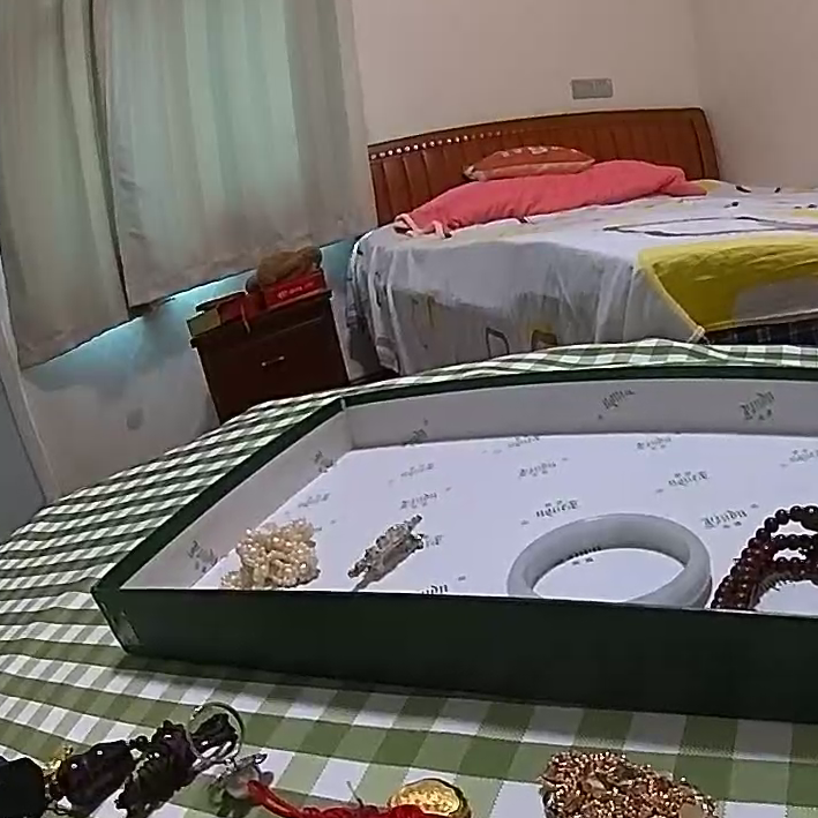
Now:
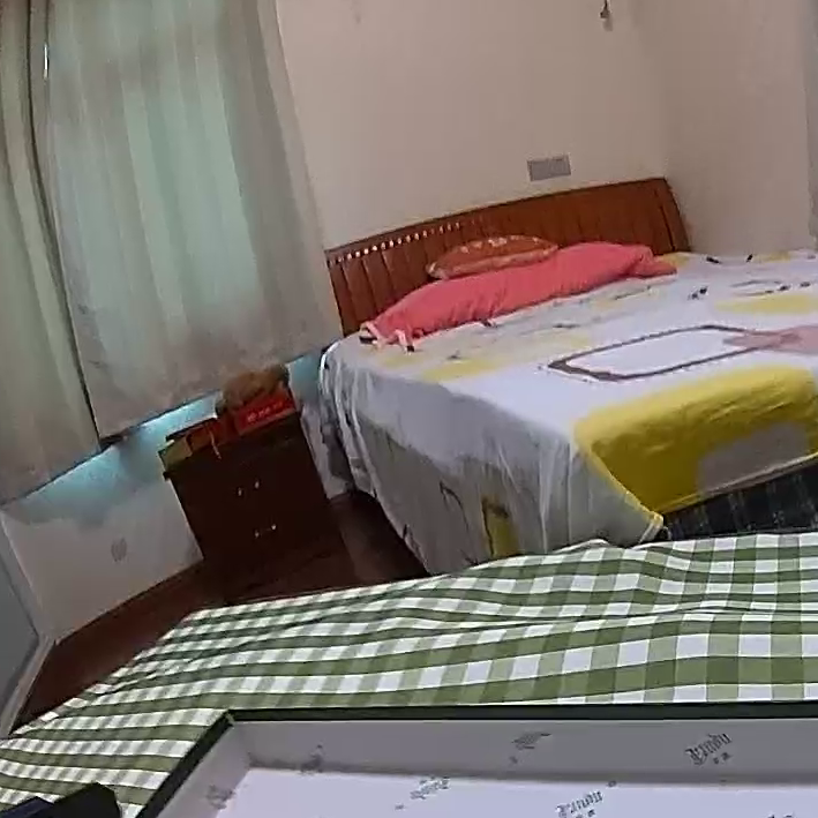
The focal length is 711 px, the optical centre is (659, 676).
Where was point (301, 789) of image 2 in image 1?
[404, 453]
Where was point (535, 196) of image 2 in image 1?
[576, 113]
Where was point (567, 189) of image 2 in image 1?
[607, 110]
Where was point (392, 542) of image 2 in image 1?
hidden
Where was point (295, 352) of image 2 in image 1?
[330, 238]
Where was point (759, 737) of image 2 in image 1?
[795, 398]
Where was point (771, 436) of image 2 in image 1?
[798, 286]
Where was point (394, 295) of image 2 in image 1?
[430, 193]
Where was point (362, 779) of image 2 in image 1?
[461, 442]
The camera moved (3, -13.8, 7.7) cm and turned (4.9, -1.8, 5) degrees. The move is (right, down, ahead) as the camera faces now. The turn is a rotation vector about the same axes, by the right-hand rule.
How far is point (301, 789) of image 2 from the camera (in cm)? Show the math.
In image 1: (404, 453)
Lens distortion: too large to triangulate
Depth ≈ 31.3 cm
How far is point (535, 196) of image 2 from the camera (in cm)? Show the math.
In image 1: (576, 113)
Lens distortion: too large to triangulate
Depth ≈ 218.5 cm
